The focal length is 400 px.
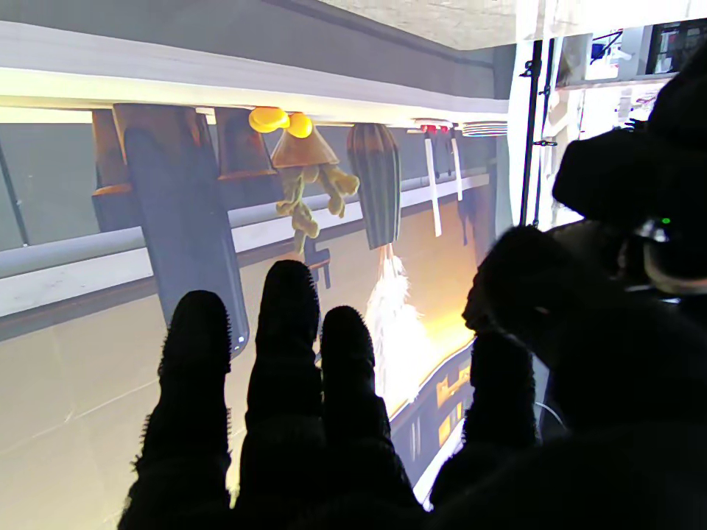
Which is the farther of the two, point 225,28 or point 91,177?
point 225,28

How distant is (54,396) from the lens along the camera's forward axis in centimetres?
30.4

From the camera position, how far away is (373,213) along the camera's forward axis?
626 mm

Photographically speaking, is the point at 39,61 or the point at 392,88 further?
the point at 392,88

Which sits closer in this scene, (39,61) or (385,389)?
(39,61)

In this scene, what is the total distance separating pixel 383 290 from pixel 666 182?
1.843 ft

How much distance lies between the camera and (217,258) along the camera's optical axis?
0.408m

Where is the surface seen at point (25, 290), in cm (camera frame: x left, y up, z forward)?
(23.8, -1.8, 28.7)

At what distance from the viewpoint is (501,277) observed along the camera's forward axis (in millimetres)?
86

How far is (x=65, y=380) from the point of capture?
30.9 cm

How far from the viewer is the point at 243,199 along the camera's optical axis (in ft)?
1.410

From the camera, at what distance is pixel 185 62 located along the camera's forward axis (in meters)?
0.376

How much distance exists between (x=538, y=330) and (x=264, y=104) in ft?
1.445

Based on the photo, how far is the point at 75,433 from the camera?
0.316m

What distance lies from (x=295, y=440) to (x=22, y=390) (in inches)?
12.04

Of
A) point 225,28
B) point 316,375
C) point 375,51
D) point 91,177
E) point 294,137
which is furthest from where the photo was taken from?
point 375,51

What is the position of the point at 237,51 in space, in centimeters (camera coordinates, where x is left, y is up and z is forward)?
(12.2, 22.5, 42.2)

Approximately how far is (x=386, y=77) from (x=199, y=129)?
0.370m

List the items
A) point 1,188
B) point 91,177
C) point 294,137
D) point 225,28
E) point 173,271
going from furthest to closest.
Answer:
point 294,137 > point 225,28 > point 173,271 > point 91,177 > point 1,188

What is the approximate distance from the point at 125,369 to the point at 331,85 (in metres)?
0.421

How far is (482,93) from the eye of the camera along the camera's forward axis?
95.0 centimetres

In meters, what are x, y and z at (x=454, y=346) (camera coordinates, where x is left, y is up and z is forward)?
(-0.227, -0.182, 0.904)

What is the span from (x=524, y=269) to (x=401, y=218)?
61.6 cm
